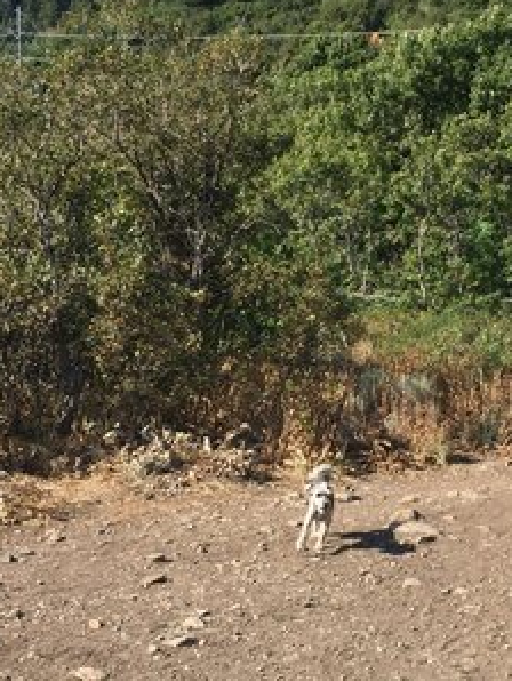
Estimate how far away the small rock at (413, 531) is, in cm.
712.1
